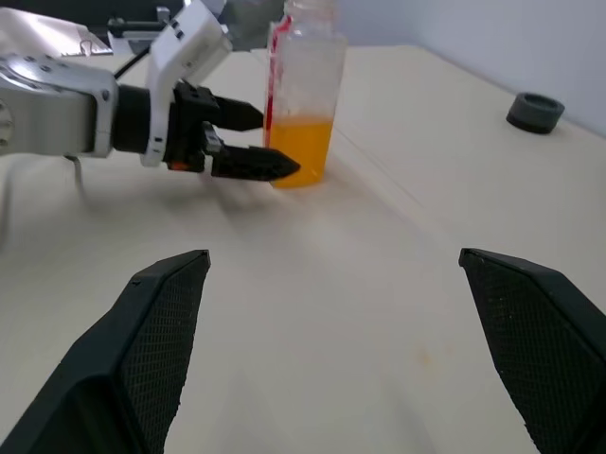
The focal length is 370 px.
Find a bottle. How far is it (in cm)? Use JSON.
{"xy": [306, 95], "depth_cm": 29.4}
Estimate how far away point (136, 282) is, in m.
0.075
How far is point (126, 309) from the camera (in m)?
0.067
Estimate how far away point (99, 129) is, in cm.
24.8
